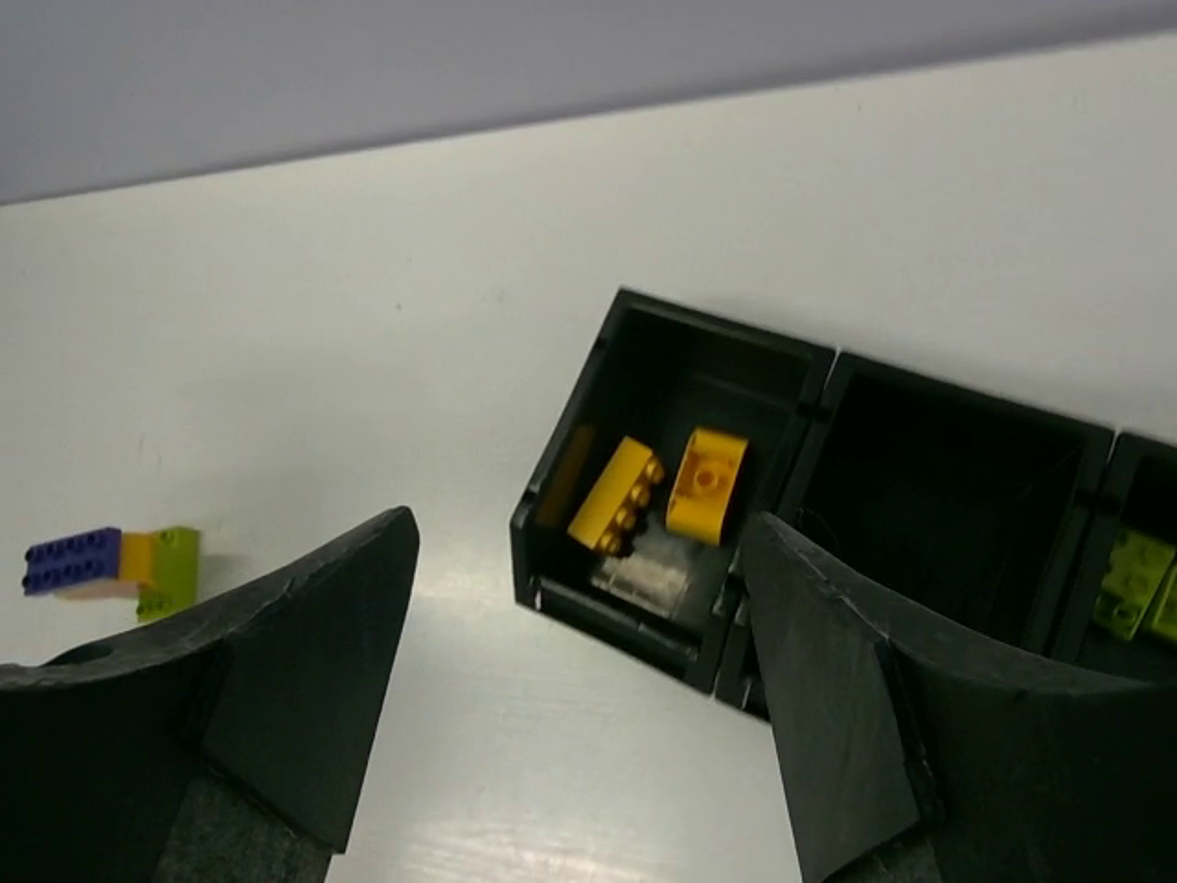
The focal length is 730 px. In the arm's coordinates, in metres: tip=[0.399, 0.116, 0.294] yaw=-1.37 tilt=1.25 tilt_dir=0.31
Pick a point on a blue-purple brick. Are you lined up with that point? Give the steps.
Blue-purple brick: pixel (76, 560)
Spot straight below the gripper: (726, 625)
Offset right in the picture ~ -0.386 m
Offset up in the picture ~ 0.044 m
Picture right, in the arm's axes = (cos(yaw), sin(yaw)) = (cos(-1.37), sin(-1.37)) = (0.199, -0.980)
Picture up, in the arm's axes = (-sin(yaw), cos(yaw)) = (0.980, 0.199)
Move = offset right * picture right + offset up * picture up = -0.386 * (0.199, -0.980) + 0.044 * (0.980, 0.199) = (-0.034, 0.387) m
Goal = tip + move = (0.399, 0.116) + (-0.034, 0.387) = (0.365, 0.503) m
Distance to move = sqrt((-0.034)**2 + 0.387**2) = 0.388 m
Lined up (within 0.02 m)? 0.388 >= 0.02, so no
